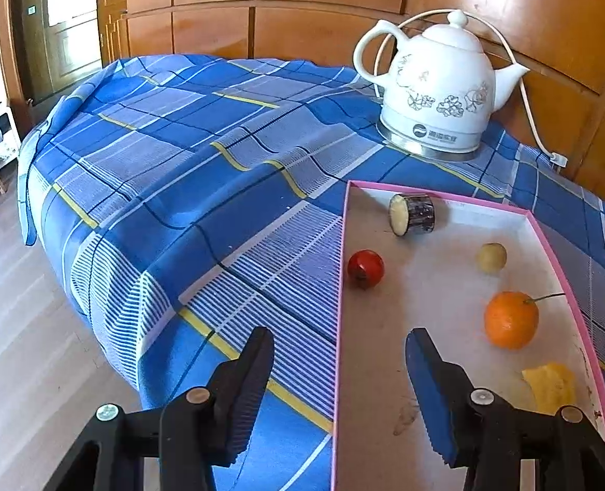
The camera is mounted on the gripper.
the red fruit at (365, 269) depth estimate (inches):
8.3
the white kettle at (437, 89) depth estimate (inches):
12.5
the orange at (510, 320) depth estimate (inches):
6.7
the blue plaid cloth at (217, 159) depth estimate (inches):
12.9
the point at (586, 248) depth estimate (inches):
10.7
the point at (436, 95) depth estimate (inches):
12.6
